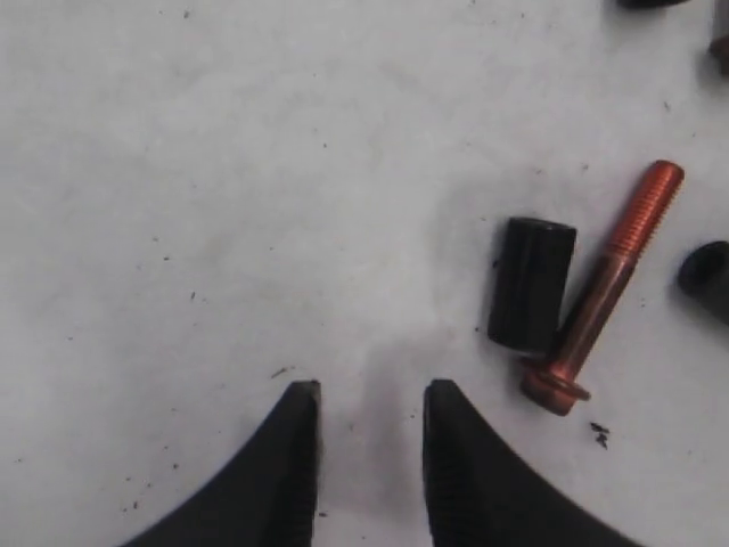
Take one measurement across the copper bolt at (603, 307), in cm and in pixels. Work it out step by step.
Real size ≈ 7.5 cm
Edge pixels: (544, 406), (683, 177)
Apparent size = sqrt((683 - 544)^2 + (406 - 177)^2) = 268 px
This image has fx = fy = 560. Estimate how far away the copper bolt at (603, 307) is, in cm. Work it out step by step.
Distance from the camera = focal length * real size / apparent size = 560 * 7.5 / 268 = 15.7 cm
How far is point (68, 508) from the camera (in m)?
0.176
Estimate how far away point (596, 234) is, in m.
0.170
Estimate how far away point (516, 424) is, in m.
0.183
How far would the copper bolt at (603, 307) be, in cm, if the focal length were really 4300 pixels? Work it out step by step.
Distance from the camera = focal length * real size / apparent size = 4300 * 7.5 / 268 = 120.3 cm
